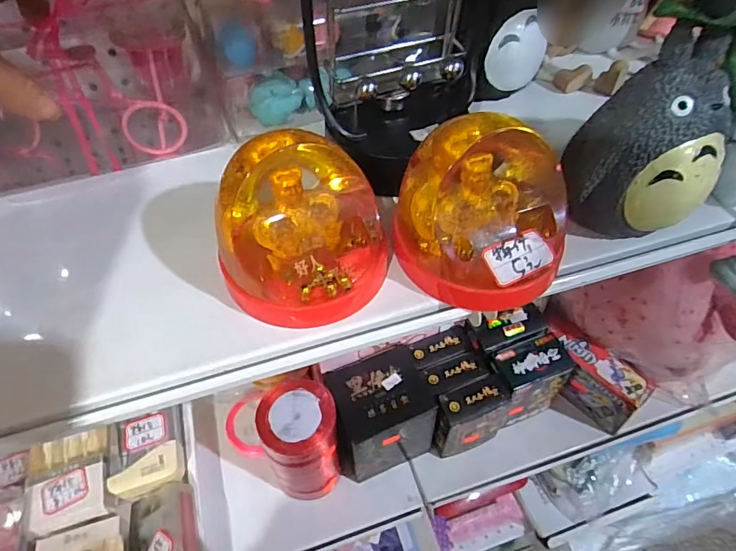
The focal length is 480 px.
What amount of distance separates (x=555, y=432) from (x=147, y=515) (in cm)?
53.8

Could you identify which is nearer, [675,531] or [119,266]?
[119,266]

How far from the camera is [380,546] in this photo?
0.782 m

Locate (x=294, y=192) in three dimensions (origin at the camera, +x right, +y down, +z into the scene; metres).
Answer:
(-0.039, -0.044, 0.258)

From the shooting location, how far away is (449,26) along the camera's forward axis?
0.330 m

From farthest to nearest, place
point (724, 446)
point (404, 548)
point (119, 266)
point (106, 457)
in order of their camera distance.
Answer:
1. point (724, 446)
2. point (404, 548)
3. point (106, 457)
4. point (119, 266)

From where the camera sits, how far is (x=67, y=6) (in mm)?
349

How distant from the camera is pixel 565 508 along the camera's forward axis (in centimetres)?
86.0

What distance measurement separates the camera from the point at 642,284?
50.1 centimetres

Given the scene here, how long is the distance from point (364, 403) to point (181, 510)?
23.1 cm

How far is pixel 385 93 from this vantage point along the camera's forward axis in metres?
0.329

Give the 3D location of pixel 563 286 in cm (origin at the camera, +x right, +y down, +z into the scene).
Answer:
(11.3, 0.6, 27.9)

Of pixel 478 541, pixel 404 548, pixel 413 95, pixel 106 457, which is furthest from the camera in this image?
pixel 478 541

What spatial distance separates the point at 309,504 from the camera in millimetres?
586

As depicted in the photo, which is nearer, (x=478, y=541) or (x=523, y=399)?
(x=523, y=399)

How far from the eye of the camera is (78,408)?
23.2cm

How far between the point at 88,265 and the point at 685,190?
1.129 feet

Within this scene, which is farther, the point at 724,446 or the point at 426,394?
the point at 724,446

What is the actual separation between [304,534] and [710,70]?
57.7 centimetres

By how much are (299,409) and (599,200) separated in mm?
368

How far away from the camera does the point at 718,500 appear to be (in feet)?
3.428

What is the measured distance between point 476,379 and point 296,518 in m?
0.271

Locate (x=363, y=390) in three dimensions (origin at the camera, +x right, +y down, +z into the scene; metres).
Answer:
(-0.005, 0.126, 0.532)
